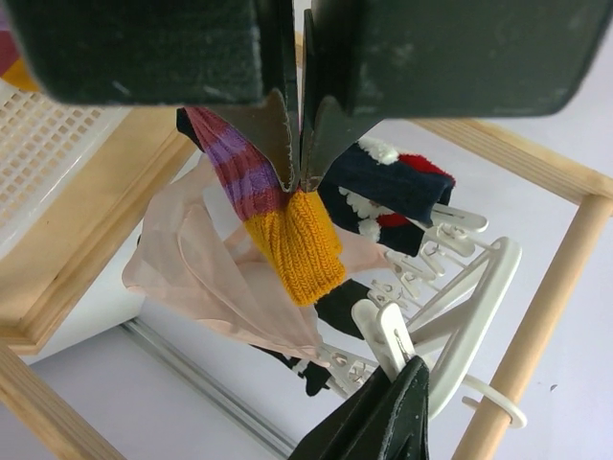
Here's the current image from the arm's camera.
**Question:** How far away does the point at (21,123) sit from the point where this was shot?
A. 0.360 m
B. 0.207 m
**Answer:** A. 0.360 m

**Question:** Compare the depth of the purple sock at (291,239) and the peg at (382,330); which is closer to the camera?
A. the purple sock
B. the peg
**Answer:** A. the purple sock

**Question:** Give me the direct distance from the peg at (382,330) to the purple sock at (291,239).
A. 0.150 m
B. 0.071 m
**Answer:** B. 0.071 m

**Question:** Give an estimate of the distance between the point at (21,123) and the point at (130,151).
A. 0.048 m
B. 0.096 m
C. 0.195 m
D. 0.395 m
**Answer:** C. 0.195 m

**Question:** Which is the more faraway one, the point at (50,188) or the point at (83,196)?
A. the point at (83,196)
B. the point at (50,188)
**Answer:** A. the point at (83,196)

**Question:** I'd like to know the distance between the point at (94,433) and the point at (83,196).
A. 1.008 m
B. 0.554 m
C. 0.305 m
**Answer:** C. 0.305 m

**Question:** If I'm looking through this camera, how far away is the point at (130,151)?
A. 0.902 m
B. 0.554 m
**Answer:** B. 0.554 m

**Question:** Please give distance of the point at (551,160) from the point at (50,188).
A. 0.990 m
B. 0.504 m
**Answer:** B. 0.504 m

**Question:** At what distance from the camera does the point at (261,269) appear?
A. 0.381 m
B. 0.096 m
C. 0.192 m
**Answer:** A. 0.381 m

